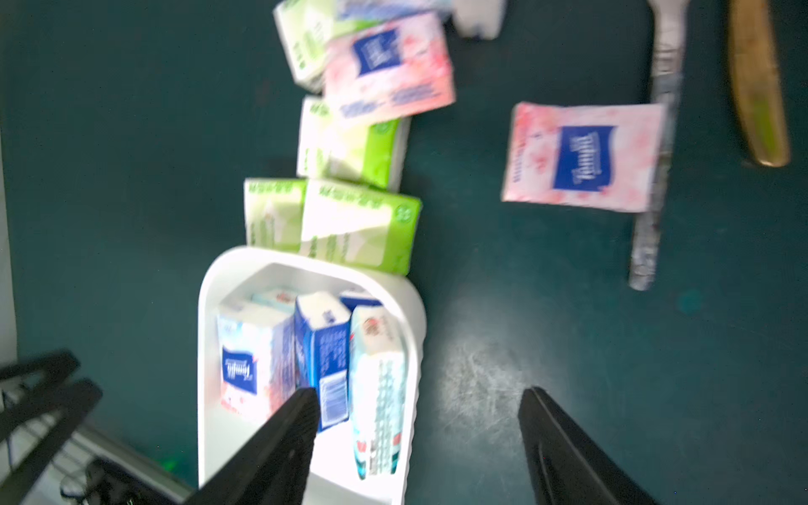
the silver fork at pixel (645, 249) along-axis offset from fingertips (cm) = 9.3
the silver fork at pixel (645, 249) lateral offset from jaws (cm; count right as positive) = 13.7
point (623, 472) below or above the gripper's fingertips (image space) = below
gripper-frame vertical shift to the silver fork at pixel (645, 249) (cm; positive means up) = 1.0
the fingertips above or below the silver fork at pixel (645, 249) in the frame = below
